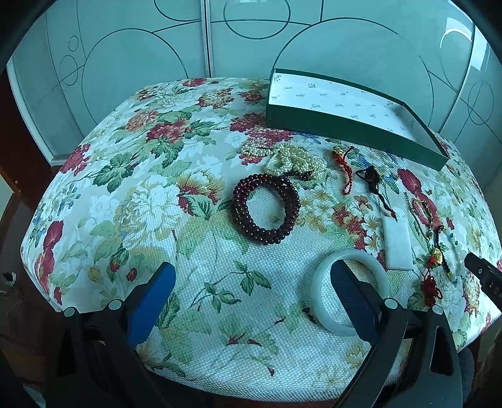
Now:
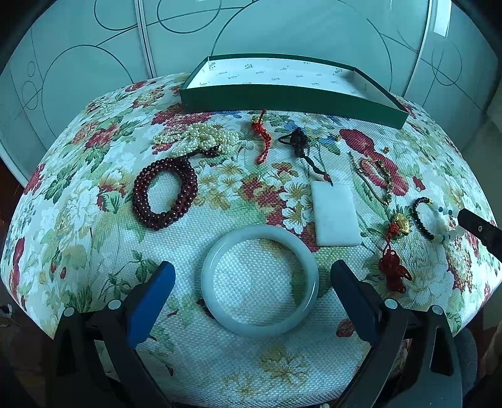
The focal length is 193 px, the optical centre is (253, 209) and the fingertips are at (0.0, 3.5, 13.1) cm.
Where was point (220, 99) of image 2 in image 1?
[304, 122]
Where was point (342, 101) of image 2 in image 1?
[399, 142]
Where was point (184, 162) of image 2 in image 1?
[285, 182]
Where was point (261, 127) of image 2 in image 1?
[342, 159]
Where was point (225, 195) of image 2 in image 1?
[321, 219]
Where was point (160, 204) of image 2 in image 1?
[262, 219]
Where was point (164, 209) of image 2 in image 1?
[268, 224]
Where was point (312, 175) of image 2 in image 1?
[383, 211]
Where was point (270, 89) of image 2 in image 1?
[348, 123]
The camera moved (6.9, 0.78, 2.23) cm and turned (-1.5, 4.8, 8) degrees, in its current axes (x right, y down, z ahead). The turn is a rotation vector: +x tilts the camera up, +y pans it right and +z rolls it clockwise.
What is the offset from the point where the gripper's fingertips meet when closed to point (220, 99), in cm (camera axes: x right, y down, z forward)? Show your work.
Match in image 1: (304, 122)
Lens distortion: too large to triangulate
Estimated depth: about 20.2 cm
Right of the camera: about -4.0 cm
Down from the camera: about -13.3 cm
From the fingertips = (right, down, depth) - fingertips = (-4.0, -13.3, 20.2) - (0.0, 3.5, 13.1) = (-4.0, -16.8, 7.1) cm
Between the fingers? no
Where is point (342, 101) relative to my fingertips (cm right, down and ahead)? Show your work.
Match in image 1: (399, 142)
Lens distortion: too large to triangulate
Estimated depth: about 20.0 cm
Right of the camera: about 11.5 cm
Down from the camera: about -13.9 cm
From the fingertips = (right, down, depth) - fingertips = (11.5, -13.9, 20.0) - (0.0, 3.5, 13.1) = (11.5, -17.4, 6.9) cm
Between the fingers? no
